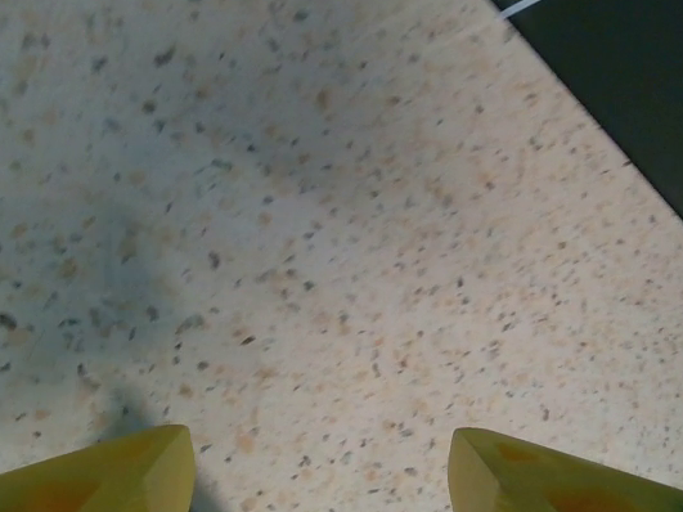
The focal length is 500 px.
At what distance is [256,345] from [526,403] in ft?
0.340

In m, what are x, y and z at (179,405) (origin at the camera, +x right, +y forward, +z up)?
(-0.038, 0.114, -0.035)

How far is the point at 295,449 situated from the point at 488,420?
0.230ft

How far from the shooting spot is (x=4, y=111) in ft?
0.311

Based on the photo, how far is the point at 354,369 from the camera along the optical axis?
138 mm

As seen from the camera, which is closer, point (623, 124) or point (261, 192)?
point (261, 192)

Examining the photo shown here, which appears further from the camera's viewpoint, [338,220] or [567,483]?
[338,220]

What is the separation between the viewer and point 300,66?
128 mm

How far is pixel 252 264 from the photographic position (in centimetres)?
12.2

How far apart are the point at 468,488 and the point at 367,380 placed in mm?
59

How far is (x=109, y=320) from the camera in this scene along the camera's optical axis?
106 mm

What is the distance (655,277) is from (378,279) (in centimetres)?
14.0

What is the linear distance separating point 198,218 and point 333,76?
0.052 meters

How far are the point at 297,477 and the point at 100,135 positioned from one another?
0.097 m

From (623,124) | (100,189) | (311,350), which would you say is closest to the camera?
(100,189)

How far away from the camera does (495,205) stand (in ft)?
0.540

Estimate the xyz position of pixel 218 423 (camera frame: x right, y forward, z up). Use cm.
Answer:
(-3.0, 11.9, -4.1)

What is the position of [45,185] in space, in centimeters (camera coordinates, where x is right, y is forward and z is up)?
(-6.0, 9.9, 1.4)

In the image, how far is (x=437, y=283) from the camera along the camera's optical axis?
0.153 metres

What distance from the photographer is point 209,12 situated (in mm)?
115

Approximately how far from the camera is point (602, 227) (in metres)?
0.194

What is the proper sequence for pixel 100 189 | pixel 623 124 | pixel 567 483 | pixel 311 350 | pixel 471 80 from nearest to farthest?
pixel 567 483, pixel 100 189, pixel 311 350, pixel 471 80, pixel 623 124

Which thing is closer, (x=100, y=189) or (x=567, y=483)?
(x=567, y=483)
